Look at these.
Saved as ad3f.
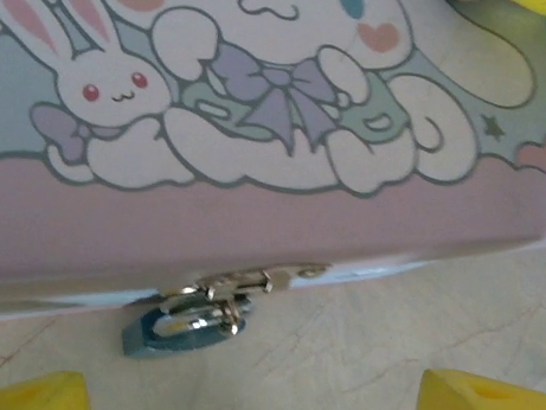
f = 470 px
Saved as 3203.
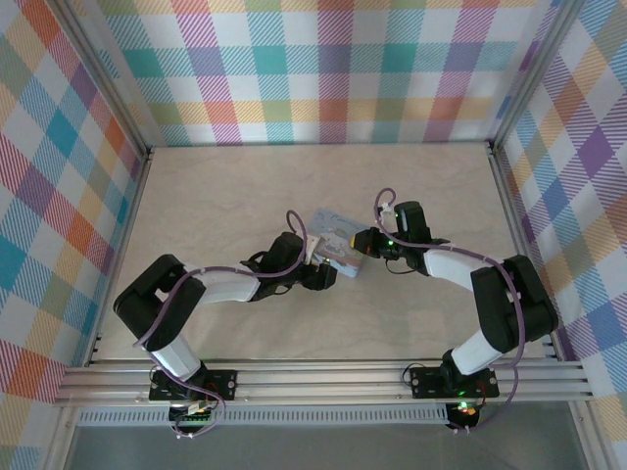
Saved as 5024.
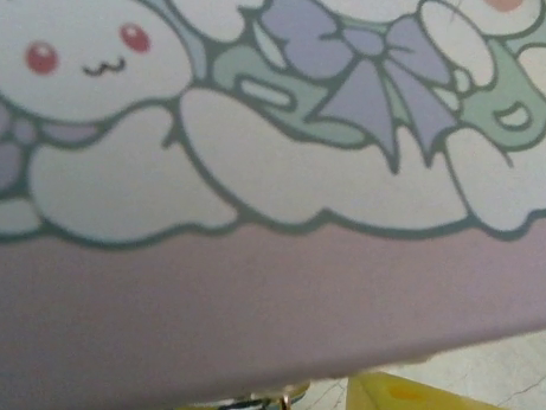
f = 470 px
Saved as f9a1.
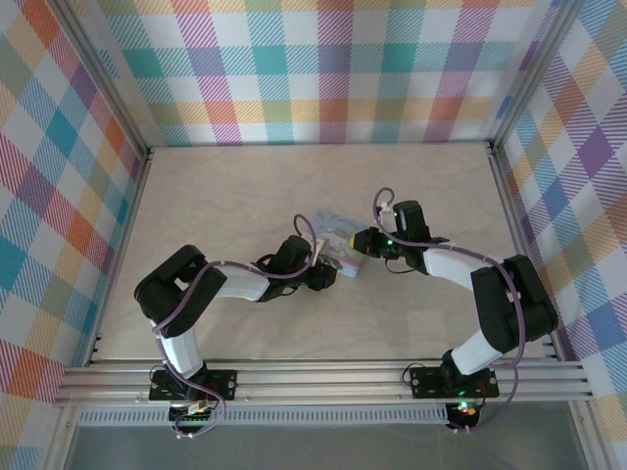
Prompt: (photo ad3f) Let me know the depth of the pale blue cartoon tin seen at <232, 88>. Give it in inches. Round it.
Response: roughly 3 inches

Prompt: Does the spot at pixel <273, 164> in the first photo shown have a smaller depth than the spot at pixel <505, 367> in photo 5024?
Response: yep

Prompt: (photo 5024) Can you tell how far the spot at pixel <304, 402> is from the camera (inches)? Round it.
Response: roughly 4 inches

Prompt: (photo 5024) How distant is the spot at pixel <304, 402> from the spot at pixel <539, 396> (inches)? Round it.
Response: roughly 3 inches

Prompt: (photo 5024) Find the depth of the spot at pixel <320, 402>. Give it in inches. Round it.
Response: roughly 4 inches

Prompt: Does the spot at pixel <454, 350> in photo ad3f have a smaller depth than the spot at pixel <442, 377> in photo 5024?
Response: nope

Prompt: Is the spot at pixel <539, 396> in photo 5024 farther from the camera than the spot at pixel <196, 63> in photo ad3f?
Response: yep

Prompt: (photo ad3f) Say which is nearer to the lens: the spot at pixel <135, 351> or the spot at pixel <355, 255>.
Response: the spot at pixel <355, 255>

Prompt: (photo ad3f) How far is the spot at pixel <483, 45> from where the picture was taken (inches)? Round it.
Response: roughly 4 inches

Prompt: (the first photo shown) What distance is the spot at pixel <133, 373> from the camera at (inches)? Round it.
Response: roughly 5 inches

